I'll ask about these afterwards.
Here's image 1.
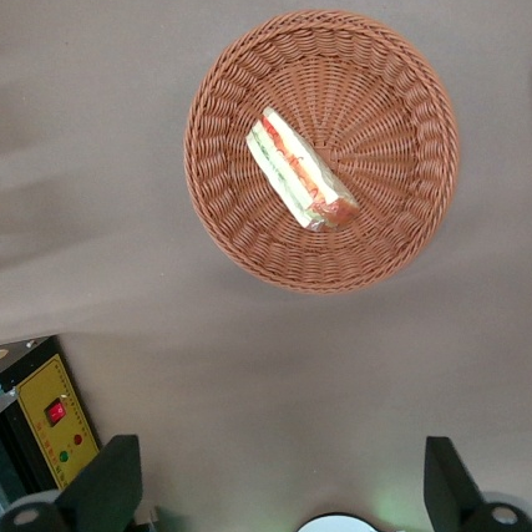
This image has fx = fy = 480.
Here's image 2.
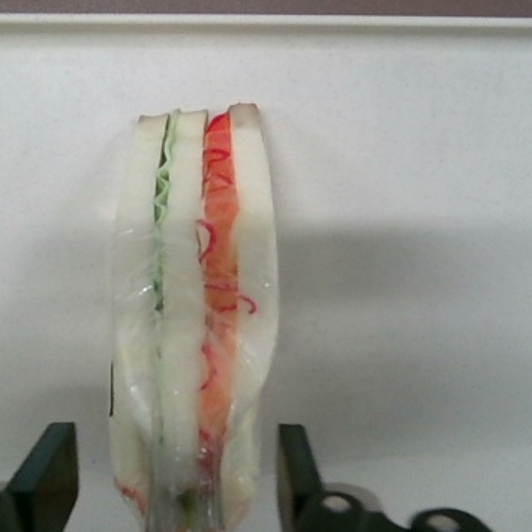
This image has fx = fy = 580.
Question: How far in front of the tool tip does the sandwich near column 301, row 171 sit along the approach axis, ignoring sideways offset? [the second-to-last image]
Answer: ~33.2 centimeters

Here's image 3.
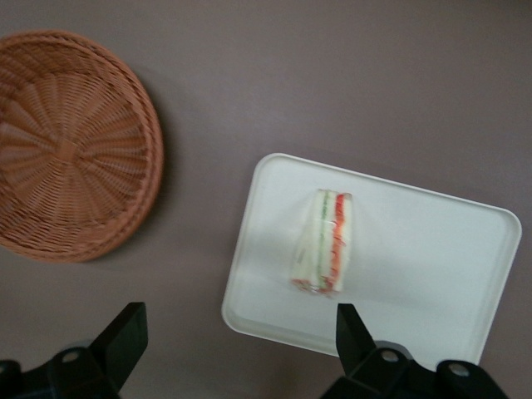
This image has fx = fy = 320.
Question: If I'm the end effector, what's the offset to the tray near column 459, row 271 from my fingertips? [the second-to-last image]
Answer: 11.0 centimeters to the right, 3.5 centimeters up and 8.2 centimeters forward

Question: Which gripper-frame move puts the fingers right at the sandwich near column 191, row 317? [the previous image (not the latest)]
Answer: 0.3 centimeters to the right, 3.8 centimeters up and 0.2 centimeters forward

